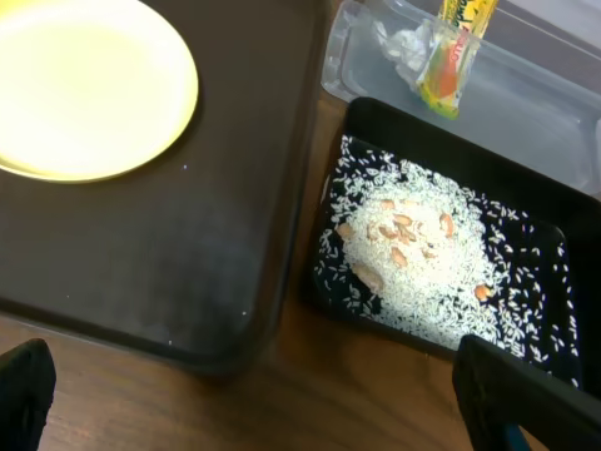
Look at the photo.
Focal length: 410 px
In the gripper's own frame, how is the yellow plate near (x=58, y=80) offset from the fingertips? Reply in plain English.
Using the gripper's own axes, the move from the fingertips to the yellow plate near (x=58, y=80) is 14.5cm left, 4.2cm up and 25.4cm forward.
